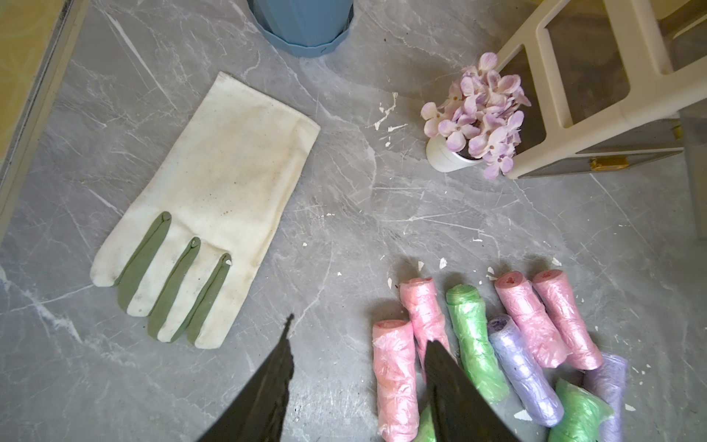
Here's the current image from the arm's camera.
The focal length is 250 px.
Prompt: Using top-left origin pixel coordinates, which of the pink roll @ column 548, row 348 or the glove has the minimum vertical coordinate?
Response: the glove

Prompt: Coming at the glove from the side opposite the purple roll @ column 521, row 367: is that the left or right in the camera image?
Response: left

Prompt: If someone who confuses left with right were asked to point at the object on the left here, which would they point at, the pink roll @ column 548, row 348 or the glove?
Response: the pink roll

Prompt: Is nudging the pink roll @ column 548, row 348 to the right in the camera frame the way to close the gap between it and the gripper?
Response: no

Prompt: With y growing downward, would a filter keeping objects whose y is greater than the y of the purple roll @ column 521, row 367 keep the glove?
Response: no

